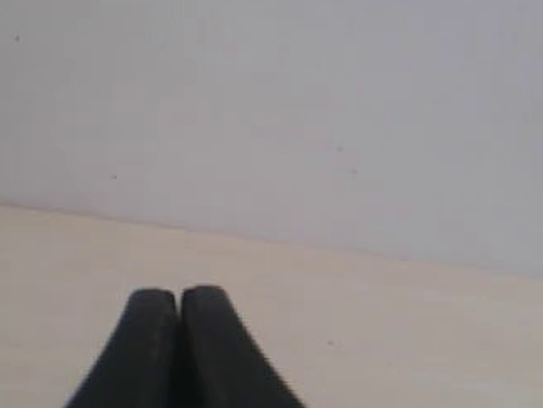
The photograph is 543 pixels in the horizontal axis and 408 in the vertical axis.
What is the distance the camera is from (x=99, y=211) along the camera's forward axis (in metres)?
0.760

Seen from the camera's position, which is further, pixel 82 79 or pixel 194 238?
pixel 194 238

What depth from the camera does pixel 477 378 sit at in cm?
62.5

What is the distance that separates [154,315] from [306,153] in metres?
0.628

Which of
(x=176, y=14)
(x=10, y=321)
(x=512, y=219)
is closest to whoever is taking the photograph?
(x=10, y=321)

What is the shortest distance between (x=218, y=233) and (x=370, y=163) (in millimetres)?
152

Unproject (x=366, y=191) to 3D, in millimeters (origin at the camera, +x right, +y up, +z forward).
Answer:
(83, 12, 745)

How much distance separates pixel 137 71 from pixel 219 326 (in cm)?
61.9

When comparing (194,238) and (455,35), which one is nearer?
(455,35)

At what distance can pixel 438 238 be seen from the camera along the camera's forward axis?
2.504 ft

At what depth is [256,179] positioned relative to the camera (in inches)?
29.23

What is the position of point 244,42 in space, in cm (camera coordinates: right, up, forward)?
(-2.2, 13.5, 68.7)

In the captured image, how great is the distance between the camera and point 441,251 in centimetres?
76.9

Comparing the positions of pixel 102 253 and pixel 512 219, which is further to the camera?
pixel 512 219

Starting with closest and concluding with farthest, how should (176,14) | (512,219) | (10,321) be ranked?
1. (10,321)
2. (176,14)
3. (512,219)

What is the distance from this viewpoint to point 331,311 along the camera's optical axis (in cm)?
67.4

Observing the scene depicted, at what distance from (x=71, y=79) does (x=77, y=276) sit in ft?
0.571

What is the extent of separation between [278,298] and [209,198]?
123 millimetres

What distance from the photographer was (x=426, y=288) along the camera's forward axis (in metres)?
0.731

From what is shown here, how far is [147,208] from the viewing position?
0.758m

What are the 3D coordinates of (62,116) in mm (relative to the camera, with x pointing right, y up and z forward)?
(-186, 78, 719)

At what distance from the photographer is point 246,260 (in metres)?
0.729
